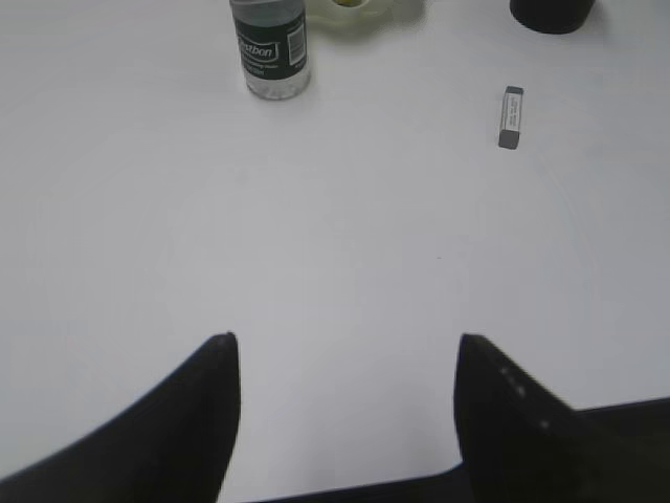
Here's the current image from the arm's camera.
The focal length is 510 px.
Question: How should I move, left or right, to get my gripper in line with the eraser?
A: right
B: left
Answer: A

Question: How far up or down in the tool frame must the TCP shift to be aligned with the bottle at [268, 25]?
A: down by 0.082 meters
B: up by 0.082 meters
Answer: B

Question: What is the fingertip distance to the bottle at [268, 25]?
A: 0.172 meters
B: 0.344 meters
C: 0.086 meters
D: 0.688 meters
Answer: B

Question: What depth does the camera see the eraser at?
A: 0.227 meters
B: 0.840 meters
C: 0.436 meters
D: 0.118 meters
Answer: C

